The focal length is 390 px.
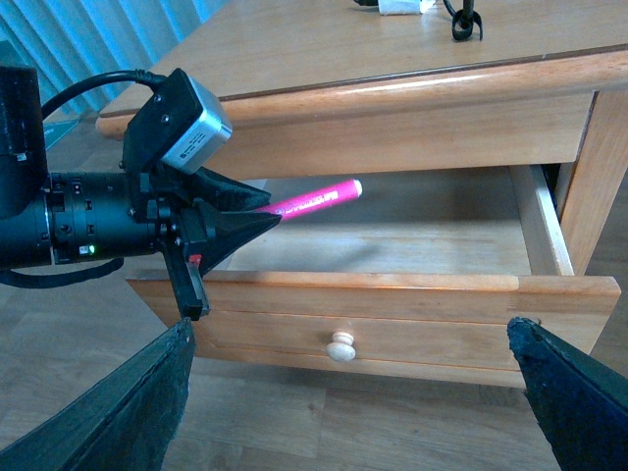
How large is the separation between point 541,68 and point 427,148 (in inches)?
3.79

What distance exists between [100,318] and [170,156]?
81.6 cm

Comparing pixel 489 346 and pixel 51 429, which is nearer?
pixel 51 429

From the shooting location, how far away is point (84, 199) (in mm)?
221

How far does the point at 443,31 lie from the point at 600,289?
23.2 centimetres

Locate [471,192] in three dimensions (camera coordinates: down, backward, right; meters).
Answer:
(-0.057, -0.467, 0.188)

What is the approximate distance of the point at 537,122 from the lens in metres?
0.290

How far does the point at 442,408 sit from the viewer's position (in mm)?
592

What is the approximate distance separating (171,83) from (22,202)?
101 mm

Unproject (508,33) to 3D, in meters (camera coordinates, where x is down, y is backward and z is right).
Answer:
(-0.156, -0.293, 0.147)

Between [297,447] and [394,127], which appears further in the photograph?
[297,447]

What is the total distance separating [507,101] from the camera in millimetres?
282

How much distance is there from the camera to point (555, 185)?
35.1 cm

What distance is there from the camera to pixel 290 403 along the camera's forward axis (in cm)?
65.3

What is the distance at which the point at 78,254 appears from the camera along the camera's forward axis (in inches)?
8.80

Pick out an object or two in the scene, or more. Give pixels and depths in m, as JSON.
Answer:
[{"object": "knob", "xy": [340, 346], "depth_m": 0.314}, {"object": "marker", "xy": [314, 198], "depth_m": 0.308}, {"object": "table", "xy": [344, 58], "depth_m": 0.331}]

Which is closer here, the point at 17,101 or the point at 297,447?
the point at 17,101

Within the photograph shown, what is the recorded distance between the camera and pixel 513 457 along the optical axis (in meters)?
0.524
